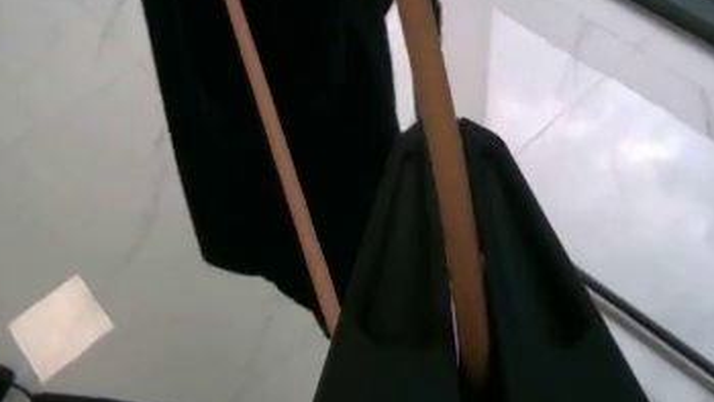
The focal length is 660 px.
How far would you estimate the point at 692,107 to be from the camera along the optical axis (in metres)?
1.32

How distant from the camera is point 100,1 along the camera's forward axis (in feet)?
5.69

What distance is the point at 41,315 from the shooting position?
129.2 centimetres

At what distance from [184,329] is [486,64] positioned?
836mm

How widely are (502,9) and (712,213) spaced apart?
0.66m

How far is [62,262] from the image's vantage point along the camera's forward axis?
53.07 inches

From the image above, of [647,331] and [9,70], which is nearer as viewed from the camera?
[647,331]

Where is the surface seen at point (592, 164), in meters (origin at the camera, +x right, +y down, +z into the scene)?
(0.472, -0.073, 1.290)

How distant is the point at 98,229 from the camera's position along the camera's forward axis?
1378 mm

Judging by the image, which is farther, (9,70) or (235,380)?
(9,70)

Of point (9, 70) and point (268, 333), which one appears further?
point (9, 70)

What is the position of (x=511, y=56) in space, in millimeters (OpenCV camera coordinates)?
(350, -325, 1452)

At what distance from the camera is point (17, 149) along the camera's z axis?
4.950 feet

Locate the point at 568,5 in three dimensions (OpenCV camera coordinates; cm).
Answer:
(50.1, -46.1, 150.6)

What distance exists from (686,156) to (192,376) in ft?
3.35

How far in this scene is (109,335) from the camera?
1256 millimetres

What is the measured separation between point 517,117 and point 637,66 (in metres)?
0.30

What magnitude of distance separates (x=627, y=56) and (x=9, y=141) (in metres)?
1.40

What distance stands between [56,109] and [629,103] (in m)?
1.29

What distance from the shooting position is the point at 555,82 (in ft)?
4.59

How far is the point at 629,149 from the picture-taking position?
1293 millimetres
